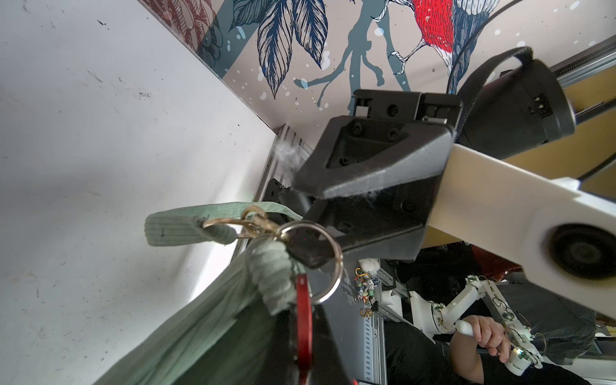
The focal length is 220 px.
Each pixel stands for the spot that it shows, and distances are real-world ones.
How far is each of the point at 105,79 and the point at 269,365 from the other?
19.70 inches

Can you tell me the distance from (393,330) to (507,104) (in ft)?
2.688

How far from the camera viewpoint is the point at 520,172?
10.1 centimetres

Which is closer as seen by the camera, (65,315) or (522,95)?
(522,95)

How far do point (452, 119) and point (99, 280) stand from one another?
415 mm

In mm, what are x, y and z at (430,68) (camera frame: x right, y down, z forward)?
(310, -274, 529)

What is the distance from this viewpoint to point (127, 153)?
35.6 cm

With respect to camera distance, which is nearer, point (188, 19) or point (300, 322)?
point (300, 322)

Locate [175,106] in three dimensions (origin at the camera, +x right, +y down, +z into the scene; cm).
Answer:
(-26.5, -15.7, 44.7)

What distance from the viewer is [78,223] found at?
0.287 m

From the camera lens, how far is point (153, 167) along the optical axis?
14.85 inches

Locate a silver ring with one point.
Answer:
(333, 283)

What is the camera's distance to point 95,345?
26.3cm

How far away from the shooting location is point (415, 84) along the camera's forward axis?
561 millimetres

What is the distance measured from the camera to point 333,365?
0.204ft

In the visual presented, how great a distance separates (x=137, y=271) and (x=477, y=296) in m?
1.110

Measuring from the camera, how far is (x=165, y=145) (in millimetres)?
405

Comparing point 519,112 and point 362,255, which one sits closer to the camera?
point 362,255
